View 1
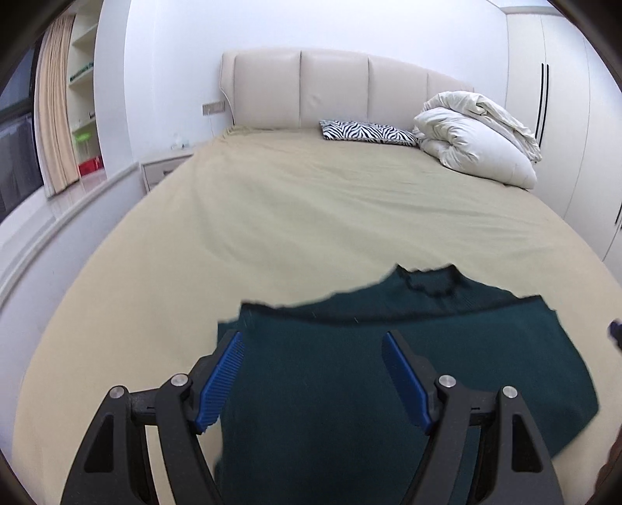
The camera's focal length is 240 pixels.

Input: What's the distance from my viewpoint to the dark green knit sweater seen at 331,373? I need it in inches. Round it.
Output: I'd estimate 8 inches.
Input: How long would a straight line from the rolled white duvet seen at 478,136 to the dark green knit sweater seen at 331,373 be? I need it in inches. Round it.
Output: It comes to 45 inches.
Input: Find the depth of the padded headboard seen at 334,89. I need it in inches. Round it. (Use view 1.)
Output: Approximately 49 inches.
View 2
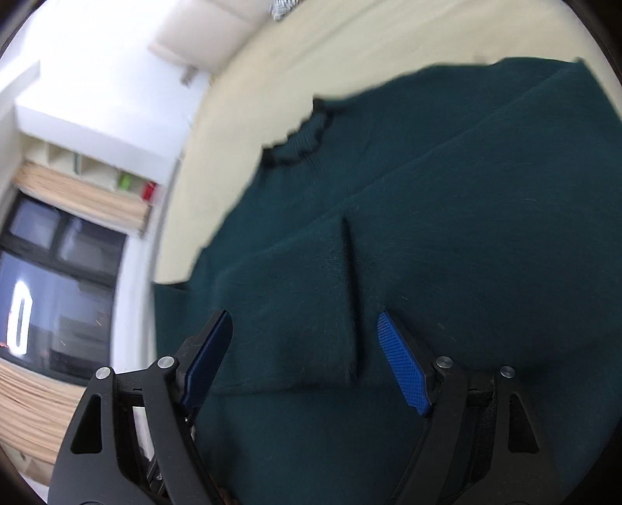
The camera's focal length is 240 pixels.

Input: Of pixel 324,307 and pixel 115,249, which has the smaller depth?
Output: Looks like pixel 324,307.
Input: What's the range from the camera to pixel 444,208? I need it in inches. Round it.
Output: Around 4 inches.
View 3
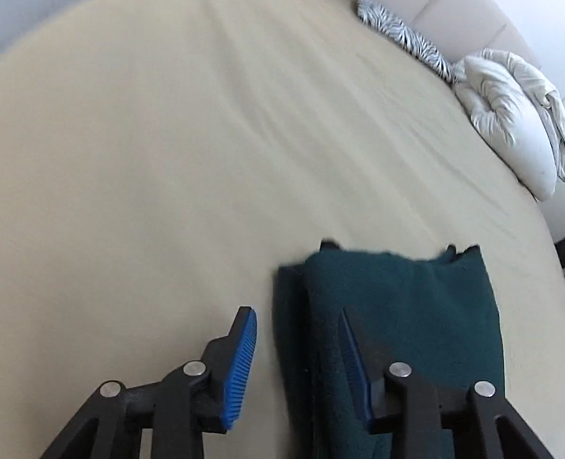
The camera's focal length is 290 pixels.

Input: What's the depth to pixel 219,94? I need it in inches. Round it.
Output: 11 inches from the camera.
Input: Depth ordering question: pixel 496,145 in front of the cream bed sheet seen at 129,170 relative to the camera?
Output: no
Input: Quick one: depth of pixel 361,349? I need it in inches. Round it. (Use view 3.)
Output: That's 3 inches.
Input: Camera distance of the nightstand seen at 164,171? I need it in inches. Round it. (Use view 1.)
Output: Looks like 50 inches.
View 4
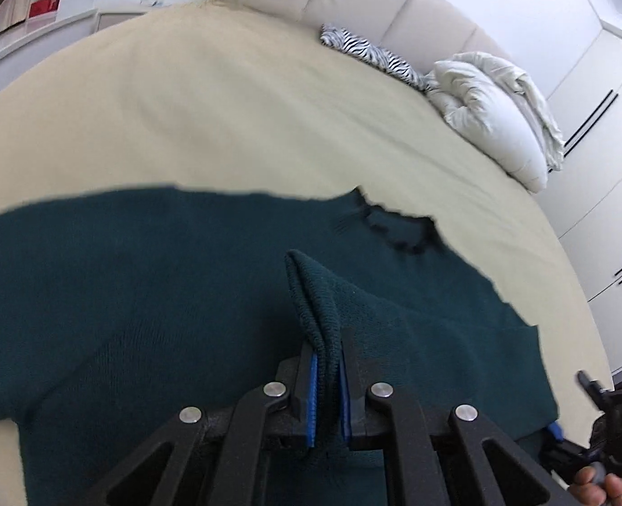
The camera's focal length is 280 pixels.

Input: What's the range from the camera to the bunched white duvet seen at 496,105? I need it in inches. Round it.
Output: 29 inches.
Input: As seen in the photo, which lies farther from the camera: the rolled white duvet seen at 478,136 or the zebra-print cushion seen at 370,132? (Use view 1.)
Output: My answer is the zebra-print cushion.
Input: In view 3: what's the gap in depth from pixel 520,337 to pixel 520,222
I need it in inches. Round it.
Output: Around 12 inches deeper.
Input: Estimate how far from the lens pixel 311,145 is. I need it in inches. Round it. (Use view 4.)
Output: I'd estimate 15 inches.
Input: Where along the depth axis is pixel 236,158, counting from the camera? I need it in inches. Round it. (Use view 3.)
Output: It's about 10 inches away.
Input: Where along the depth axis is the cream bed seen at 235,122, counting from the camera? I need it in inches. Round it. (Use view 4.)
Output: 13 inches from the camera.
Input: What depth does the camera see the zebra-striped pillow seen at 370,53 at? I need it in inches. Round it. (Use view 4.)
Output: Somewhere near 40 inches.
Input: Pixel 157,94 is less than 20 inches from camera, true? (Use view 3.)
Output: yes
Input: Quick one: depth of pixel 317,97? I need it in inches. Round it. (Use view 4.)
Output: That's 19 inches.
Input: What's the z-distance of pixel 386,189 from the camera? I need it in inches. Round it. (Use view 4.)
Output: Approximately 15 inches.
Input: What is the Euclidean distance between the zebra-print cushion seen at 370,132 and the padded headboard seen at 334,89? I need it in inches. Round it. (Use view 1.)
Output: I get 17 inches.
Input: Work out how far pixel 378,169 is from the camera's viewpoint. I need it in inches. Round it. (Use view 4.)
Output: 16 inches, roughly.
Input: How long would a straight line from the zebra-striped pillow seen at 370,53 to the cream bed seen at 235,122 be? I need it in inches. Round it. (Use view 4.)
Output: 43 inches or so.
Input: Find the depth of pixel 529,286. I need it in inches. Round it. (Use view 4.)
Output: It's 18 inches away.
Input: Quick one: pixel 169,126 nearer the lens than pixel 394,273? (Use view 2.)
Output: no
